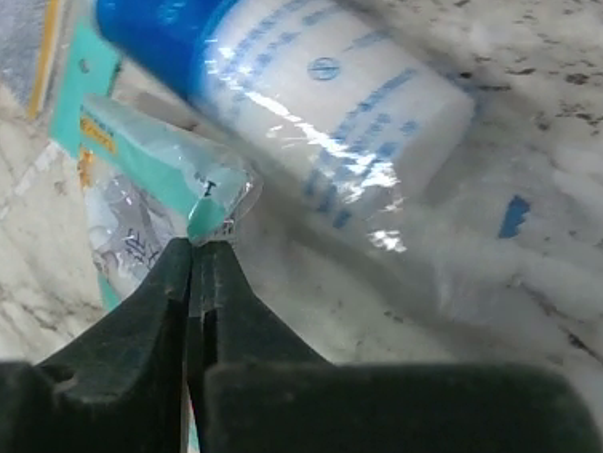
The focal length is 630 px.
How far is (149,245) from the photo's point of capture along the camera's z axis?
0.160 metres

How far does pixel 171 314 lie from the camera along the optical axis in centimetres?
9.6

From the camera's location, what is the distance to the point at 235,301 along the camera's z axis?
0.102 meters

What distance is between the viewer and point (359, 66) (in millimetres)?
109

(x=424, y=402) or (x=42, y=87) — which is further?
(x=42, y=87)

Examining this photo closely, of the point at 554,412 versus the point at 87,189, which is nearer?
the point at 554,412

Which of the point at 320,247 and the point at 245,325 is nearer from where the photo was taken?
the point at 245,325

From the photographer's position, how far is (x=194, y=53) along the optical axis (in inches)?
4.57

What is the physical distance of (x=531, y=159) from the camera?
118 mm

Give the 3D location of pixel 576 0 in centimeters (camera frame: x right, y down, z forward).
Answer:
(4.4, -3.6, 10.4)

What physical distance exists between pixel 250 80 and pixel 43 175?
0.155 metres

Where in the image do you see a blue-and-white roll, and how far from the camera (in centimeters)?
(274, 60), 11.0 centimeters

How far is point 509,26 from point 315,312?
86 mm

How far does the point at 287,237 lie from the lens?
6.41 inches

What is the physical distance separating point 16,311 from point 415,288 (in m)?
0.227

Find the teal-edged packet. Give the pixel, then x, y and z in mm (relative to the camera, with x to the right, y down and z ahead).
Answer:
(131, 205), at (-44, -5, 161)

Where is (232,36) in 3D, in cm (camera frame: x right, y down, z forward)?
(-1.3, -3.5, 11.3)

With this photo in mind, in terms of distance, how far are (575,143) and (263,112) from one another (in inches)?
2.11

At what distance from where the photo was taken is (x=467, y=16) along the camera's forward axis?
4.52 inches
